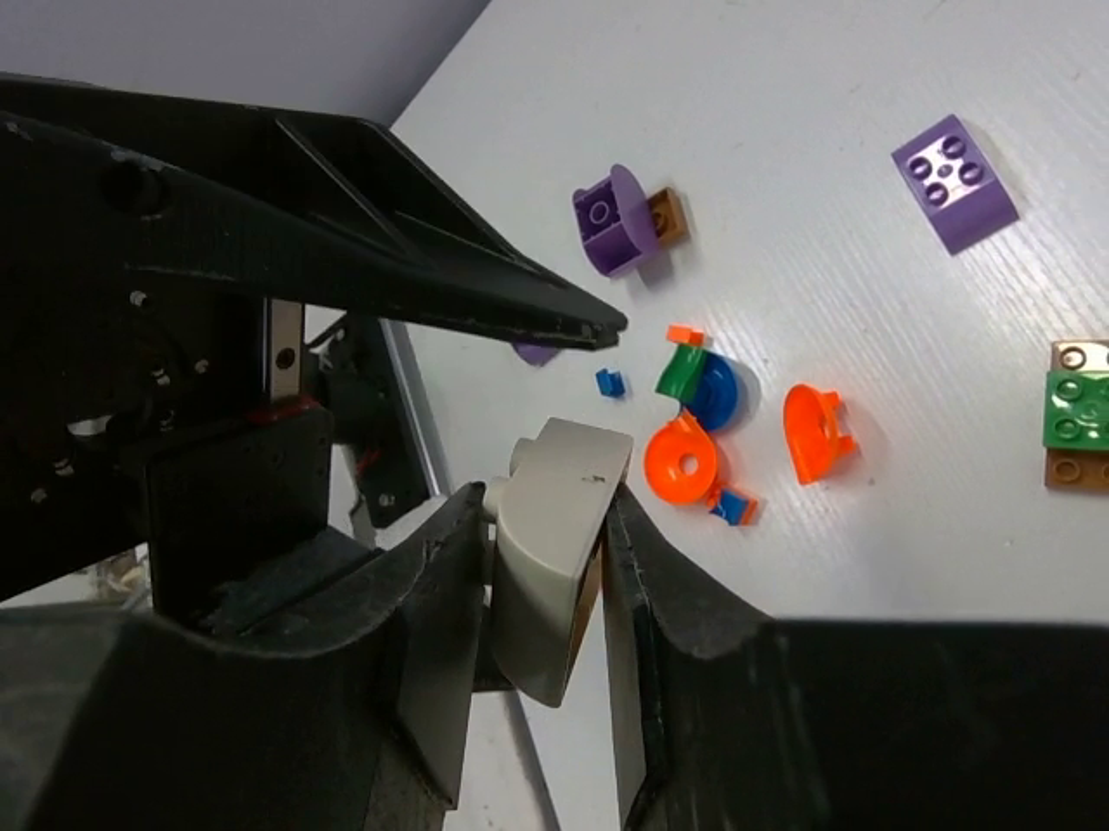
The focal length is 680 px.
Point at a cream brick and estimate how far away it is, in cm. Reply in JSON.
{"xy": [555, 554], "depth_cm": 11.6}
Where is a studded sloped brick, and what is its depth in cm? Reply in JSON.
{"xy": [955, 182], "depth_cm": 31.4}
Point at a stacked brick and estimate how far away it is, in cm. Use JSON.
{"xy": [1082, 416], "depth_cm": 26.8}
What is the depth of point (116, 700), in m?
0.032
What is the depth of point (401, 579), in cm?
9.0
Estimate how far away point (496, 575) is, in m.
0.122
